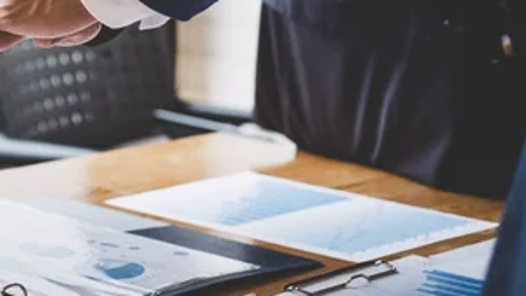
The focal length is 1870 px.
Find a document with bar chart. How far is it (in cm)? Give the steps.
Pixel: (303, 215)
Endpoints: (109, 201), (493, 225)
Apparent size = √((493 − 109)² + (225 − 201)²) = 385 px
True size ≈ 30.3 cm
Distance from the camera = focal length × true size ÷ apparent size = 1870 × 30.3 ÷ 385 = 147.2 cm
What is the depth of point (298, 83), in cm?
168.7
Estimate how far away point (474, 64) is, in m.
1.561
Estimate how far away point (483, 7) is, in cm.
155.2
